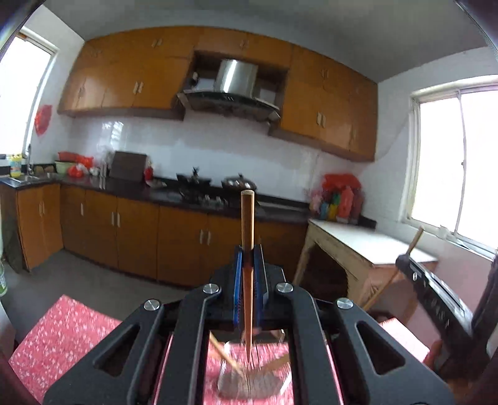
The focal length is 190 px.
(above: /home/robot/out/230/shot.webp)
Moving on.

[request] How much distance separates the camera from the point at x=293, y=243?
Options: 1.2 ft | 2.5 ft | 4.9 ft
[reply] 4.9 ft
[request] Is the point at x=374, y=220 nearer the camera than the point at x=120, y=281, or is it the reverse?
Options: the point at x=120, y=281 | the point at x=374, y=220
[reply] the point at x=120, y=281
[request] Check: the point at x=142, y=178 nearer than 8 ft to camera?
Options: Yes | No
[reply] Yes
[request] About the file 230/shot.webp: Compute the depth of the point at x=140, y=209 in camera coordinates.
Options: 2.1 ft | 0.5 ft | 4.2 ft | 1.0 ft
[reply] 4.2 ft
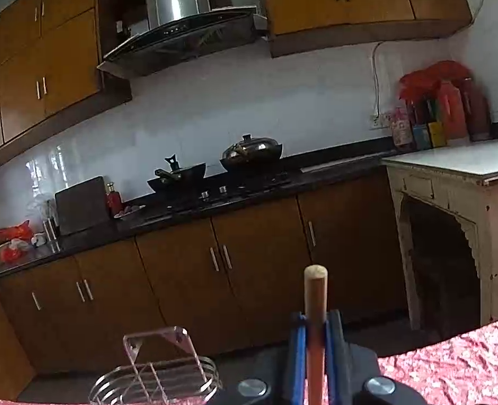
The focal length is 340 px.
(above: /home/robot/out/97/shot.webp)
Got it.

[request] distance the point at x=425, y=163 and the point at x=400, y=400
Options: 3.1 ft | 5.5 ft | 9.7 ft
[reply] 3.1 ft
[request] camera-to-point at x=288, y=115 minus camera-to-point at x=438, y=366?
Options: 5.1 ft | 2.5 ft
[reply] 5.1 ft
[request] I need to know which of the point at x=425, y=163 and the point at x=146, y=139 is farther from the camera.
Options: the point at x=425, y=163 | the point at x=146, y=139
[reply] the point at x=146, y=139
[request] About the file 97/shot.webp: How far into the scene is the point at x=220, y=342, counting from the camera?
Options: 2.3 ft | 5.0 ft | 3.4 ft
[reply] 5.0 ft
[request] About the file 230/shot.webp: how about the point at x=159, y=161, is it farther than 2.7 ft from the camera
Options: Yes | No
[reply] Yes
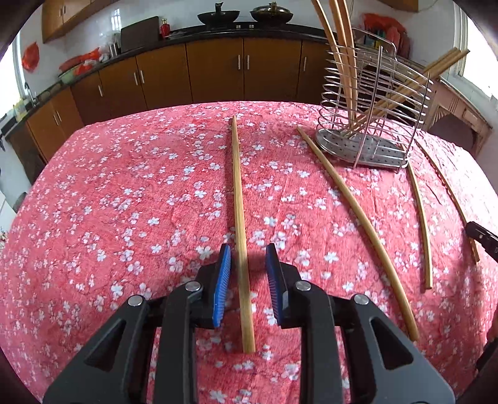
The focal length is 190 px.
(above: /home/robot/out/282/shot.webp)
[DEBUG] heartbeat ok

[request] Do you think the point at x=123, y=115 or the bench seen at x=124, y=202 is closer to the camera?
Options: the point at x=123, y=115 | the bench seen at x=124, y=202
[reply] the bench seen at x=124, y=202
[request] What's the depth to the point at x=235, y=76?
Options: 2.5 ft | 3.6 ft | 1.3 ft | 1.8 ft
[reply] 3.6 ft
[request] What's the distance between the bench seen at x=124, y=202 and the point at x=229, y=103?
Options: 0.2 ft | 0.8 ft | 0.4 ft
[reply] 0.8 ft
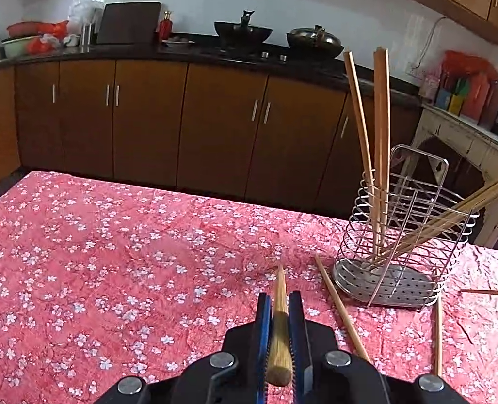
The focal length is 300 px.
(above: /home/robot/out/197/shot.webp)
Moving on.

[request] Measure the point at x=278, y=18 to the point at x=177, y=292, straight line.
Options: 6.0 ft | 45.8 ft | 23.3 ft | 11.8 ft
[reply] 6.0 ft
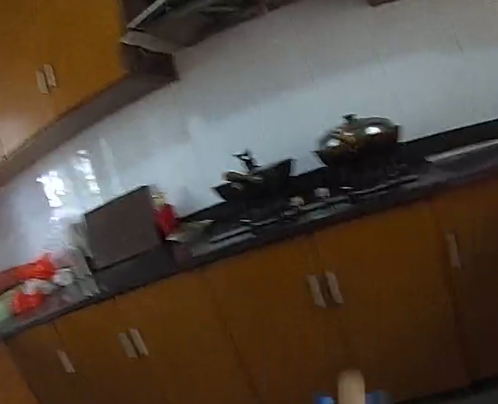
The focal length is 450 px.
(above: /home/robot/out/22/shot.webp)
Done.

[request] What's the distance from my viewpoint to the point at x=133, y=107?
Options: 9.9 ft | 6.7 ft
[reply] 6.7 ft
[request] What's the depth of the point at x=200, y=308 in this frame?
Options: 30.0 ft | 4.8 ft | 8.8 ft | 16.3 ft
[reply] 4.8 ft
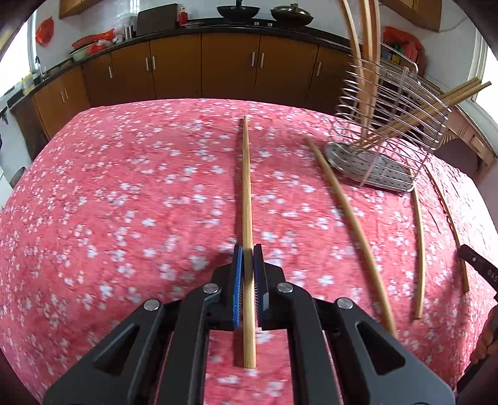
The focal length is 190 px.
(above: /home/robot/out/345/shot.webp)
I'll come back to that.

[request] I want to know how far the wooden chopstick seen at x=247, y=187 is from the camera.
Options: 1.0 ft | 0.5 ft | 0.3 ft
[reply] 0.5 ft
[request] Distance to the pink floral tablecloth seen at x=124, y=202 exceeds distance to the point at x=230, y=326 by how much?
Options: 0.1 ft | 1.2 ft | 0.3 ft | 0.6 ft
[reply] 0.3 ft
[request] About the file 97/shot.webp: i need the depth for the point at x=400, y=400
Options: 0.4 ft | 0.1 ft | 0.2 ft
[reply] 0.2 ft
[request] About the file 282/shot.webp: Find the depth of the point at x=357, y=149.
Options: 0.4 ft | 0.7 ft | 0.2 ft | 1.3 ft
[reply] 0.7 ft
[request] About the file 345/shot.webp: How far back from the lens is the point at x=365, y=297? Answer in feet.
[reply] 0.4 ft.
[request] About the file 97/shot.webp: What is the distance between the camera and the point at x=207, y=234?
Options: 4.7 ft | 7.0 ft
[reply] 4.7 ft
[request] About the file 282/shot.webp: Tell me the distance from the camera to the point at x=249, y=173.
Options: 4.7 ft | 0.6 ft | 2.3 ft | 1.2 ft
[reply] 0.6 ft
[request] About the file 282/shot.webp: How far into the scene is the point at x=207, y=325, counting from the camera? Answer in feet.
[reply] 0.2 ft.
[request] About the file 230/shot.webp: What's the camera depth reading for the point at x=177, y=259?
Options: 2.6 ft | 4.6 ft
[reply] 4.6 ft
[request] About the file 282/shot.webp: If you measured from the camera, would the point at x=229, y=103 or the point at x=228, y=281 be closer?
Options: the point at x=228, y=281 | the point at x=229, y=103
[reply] the point at x=228, y=281
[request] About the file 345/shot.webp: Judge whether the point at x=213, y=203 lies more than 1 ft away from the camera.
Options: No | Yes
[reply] No
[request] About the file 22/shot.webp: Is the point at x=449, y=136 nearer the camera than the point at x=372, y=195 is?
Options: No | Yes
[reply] No
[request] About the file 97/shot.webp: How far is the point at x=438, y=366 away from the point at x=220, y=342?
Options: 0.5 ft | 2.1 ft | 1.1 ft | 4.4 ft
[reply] 4.4 ft
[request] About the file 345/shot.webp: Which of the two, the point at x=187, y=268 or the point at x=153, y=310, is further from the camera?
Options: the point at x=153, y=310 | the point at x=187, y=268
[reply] the point at x=187, y=268
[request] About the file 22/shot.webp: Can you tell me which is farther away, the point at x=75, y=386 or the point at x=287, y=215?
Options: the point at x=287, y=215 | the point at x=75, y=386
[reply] the point at x=75, y=386
